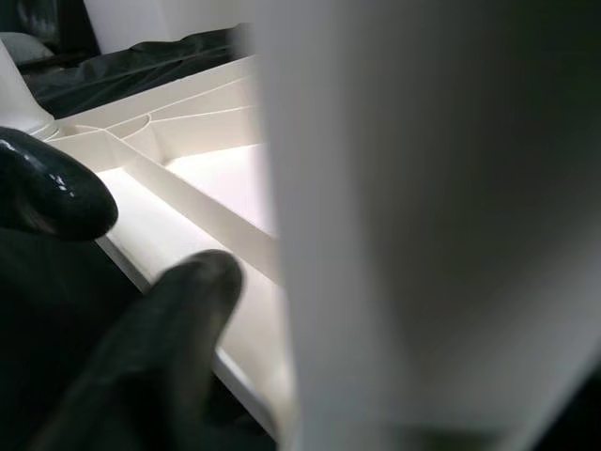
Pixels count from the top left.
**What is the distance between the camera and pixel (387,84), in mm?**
46 mm, roughly.

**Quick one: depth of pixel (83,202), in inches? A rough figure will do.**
About 4 in from the camera.

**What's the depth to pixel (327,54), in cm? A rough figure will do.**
It's 6 cm away.

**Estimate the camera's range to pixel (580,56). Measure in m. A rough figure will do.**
The depth is 0.04 m.

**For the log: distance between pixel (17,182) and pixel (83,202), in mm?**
That's roughly 17 mm.

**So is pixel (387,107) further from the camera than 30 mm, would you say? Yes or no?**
yes

